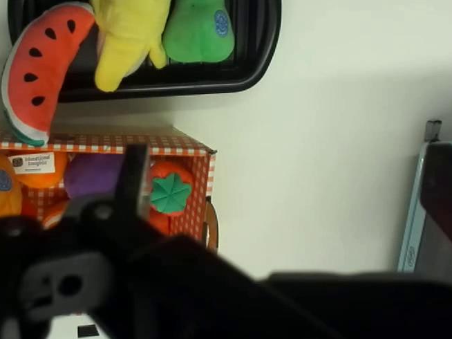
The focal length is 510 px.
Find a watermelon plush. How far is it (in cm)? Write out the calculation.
Location: (52, 37)
Opposite edges: (14, 131), (65, 3)
Size in pixels = √((65 - 14)² + (131 - 3)²) = 138 px
Actual size ≈ 11.8 cm
Depth = focal length · actual size / size in pixels = 510 · 11.8 / 138 = 43.6 cm
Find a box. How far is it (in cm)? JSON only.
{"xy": [172, 144], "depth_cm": 45.9}
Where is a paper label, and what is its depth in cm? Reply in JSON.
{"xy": [27, 163], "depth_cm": 46.7}
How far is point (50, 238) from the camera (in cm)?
11.3
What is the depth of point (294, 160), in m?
0.581
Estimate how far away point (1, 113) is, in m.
0.509
